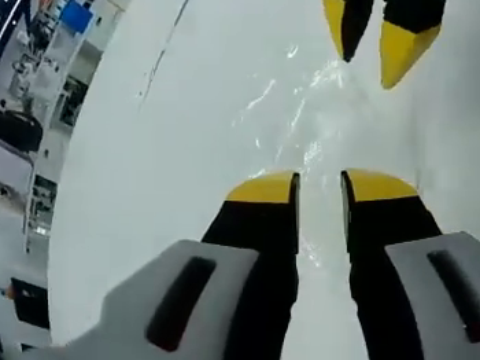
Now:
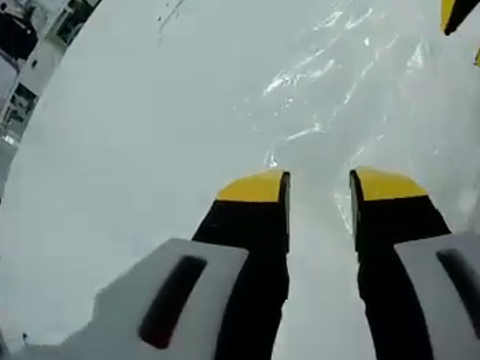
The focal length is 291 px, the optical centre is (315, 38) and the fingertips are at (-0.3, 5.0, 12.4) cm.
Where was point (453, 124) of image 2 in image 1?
[383, 137]
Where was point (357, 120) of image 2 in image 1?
[304, 145]
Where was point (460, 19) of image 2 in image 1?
[352, 51]
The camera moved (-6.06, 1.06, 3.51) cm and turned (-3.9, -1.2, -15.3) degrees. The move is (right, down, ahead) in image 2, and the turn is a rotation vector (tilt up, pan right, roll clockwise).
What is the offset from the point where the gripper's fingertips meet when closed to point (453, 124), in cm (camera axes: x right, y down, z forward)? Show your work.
In image 1: (383, 137)
Lens distortion: too large to triangulate
Depth ~ 18.9 cm
Right of the camera ~ 10.1 cm
Down from the camera ~ 6.3 cm
From the fingertips = (right, down, depth) - fingertips = (10.1, 6.3, 18.9) - (-0.3, 5.0, 12.4) = (10.4, 1.3, 6.5) cm
Would closing now pinch that exact spot? no
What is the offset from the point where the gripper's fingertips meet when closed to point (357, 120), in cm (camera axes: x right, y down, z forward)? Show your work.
In image 1: (304, 145)
Lens distortion: small
Without the rotation = (304, 145) rotated by (3.9, 1.2, 15.3) degrees = (286, 117)
Parallax in x = 286 - 357 = -71 px
Pixels from centre = 286 - 315 = -29 px
Depth = (focal length * move right - pixels from centre * move ahead) / parallax = (291 * (-6.06) - (-29) * 3.51) / (-71) = (-1763.46 - (-101.79)) / (-71) = -1661.67 / (-71) = 23.4 cm
Right of the camera ~ 3.5 cm
Down from the camera ~ 6.8 cm
From the fingertips = (right, down, depth) - fingertips = (3.5, 6.8, 23.4) - (-0.3, 5.0, 12.4) = (3.8, 1.8, 11.0) cm
Would closing now pinch that exact spot? no
